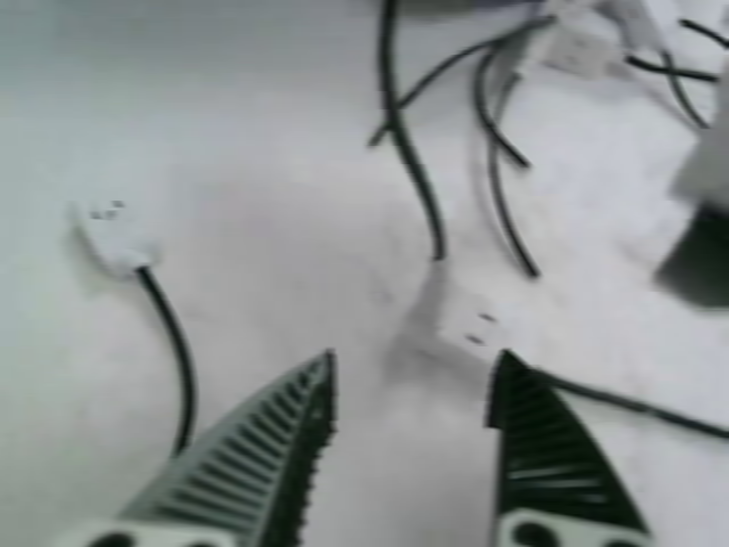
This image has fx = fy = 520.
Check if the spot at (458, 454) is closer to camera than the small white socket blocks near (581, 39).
yes
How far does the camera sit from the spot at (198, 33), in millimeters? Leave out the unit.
307
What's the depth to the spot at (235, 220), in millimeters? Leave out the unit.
255
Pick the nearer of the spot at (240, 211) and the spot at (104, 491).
spot at (104, 491)
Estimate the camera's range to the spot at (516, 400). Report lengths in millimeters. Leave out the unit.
108
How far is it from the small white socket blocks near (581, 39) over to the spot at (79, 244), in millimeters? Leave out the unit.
290
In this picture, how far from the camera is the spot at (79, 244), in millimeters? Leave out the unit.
253
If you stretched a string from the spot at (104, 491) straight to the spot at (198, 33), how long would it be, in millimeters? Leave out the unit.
248
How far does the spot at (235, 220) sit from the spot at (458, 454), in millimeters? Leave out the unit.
148
